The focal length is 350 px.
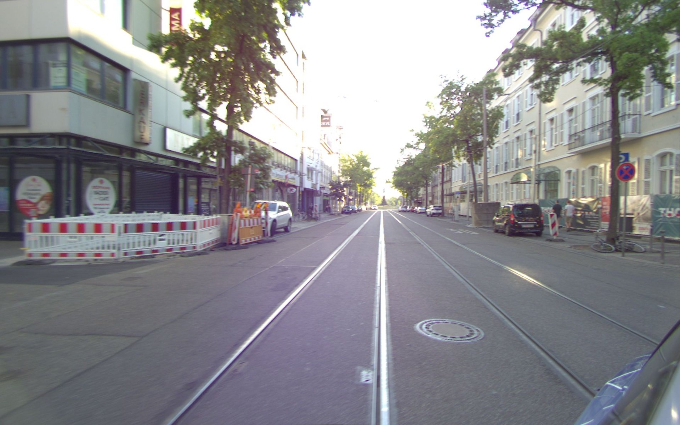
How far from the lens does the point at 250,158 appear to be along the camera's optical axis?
14726 millimetres

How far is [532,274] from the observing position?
306 inches

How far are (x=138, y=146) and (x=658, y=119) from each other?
23.4m

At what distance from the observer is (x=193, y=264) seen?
348 inches

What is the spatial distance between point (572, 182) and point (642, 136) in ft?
23.5

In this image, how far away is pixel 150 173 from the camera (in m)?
16.6

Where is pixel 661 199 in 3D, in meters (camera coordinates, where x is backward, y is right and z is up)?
(-15.14, 14.05, 0.39)

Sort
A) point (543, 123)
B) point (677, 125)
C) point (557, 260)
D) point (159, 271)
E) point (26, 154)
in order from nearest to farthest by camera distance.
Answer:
point (159, 271) → point (557, 260) → point (26, 154) → point (677, 125) → point (543, 123)

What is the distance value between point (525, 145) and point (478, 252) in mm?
24638

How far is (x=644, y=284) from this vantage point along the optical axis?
675 cm

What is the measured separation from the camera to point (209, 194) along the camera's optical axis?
2187 cm

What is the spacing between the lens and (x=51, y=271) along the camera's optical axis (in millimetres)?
7746

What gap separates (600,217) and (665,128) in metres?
5.23

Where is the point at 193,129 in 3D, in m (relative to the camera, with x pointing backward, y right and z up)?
(-20.71, -8.34, 4.45)

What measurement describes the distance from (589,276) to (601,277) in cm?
21

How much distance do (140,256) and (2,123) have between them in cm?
649

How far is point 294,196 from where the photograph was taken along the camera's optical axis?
43.3 meters

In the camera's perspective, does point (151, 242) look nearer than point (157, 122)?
Yes

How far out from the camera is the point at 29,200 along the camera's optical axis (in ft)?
40.6

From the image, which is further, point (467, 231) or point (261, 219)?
point (467, 231)

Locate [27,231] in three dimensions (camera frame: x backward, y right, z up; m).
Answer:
(-8.86, -7.75, -0.57)

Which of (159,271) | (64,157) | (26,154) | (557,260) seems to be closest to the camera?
(159,271)

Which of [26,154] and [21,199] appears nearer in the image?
[26,154]
